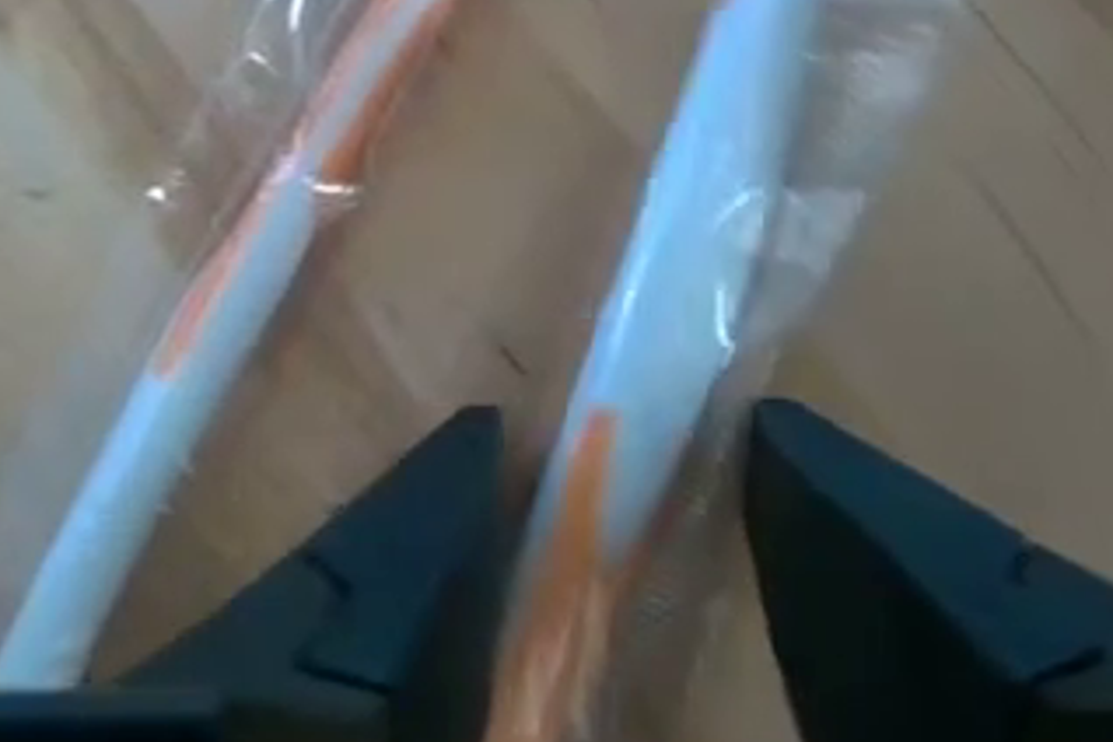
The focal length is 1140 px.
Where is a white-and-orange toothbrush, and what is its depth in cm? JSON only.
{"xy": [663, 348], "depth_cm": 11.0}
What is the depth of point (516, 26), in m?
0.117
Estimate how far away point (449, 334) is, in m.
0.113
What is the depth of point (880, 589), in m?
0.073
